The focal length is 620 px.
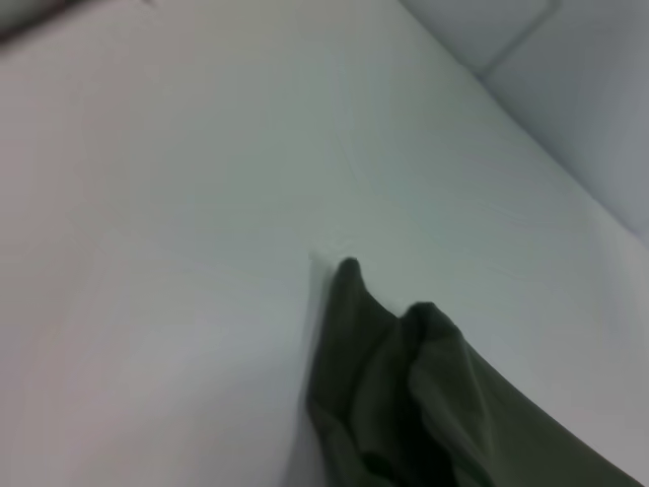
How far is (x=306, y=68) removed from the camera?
0.531 meters

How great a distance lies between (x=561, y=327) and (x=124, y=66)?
1.366 feet

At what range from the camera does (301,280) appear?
13.15 inches

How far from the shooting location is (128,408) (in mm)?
219

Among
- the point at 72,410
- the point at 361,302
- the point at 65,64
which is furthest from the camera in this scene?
the point at 361,302

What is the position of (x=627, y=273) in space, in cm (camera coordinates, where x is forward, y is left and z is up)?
(85.7, -42.5, -3.5)

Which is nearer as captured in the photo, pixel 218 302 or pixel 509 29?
pixel 218 302

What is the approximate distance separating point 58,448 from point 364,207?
285 millimetres

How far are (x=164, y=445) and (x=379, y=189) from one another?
300 mm

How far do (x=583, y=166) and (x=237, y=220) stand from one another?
0.847 metres

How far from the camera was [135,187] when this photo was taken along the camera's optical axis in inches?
11.44

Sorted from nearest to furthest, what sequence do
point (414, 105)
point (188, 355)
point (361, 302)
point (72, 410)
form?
point (72, 410) → point (188, 355) → point (361, 302) → point (414, 105)

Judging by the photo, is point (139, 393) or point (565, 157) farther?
point (565, 157)

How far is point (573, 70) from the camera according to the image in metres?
0.937

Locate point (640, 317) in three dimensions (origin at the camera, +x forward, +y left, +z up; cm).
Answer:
(76.0, -39.2, -8.4)

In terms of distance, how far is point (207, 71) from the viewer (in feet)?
1.336

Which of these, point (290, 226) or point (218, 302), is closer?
point (218, 302)

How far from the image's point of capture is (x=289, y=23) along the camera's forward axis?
1.859ft

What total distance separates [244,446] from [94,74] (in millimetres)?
205

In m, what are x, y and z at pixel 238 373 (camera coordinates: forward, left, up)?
(0.263, 0.034, -0.054)

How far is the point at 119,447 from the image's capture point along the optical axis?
20.8 cm

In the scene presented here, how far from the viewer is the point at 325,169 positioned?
0.435 meters

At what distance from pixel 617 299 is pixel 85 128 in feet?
2.126
